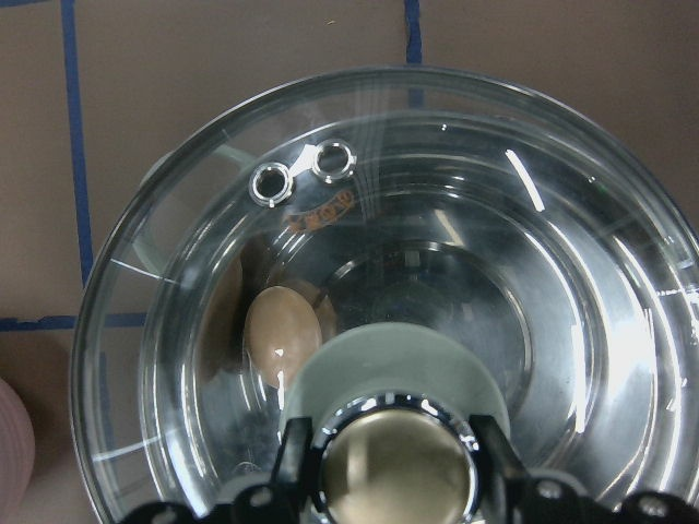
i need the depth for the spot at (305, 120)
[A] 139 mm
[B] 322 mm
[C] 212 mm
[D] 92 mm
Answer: C
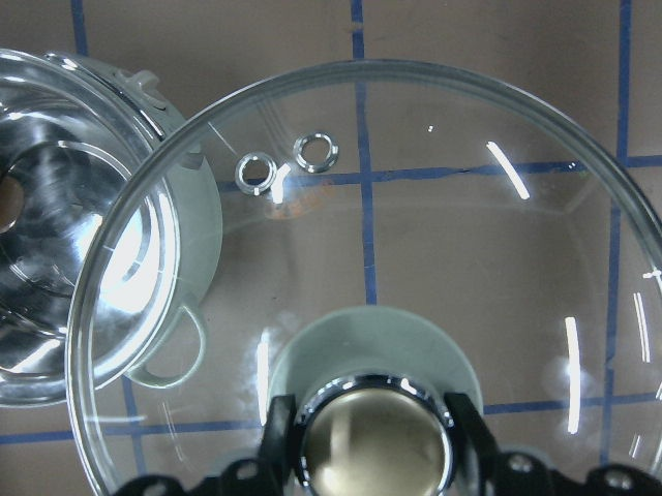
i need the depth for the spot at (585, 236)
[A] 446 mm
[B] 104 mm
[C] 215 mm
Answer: A
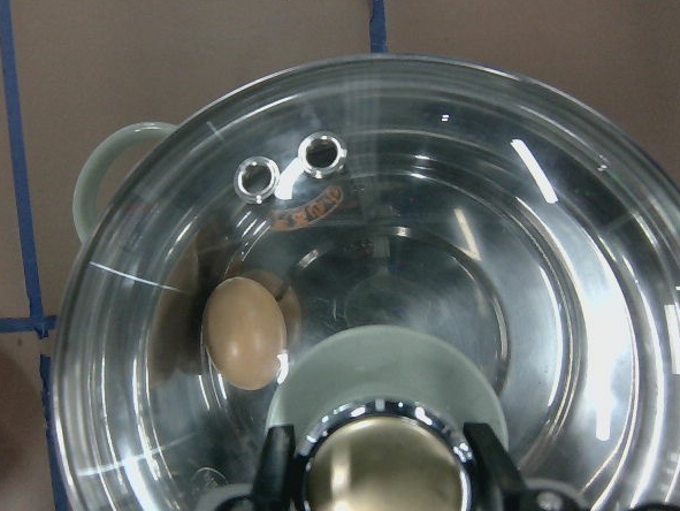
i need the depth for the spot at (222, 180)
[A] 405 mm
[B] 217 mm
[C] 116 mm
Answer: B
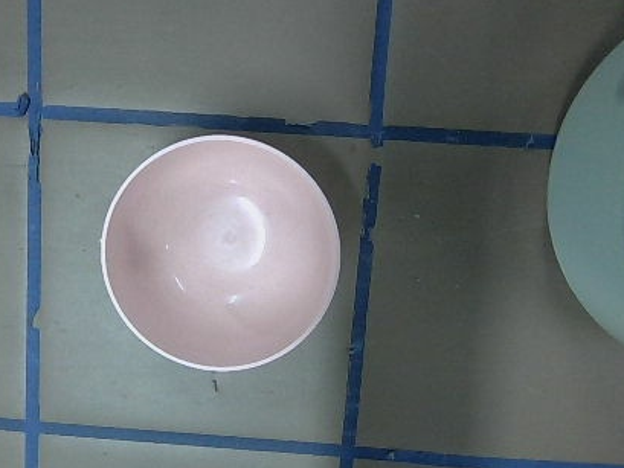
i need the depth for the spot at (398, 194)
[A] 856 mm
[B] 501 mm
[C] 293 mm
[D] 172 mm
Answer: B
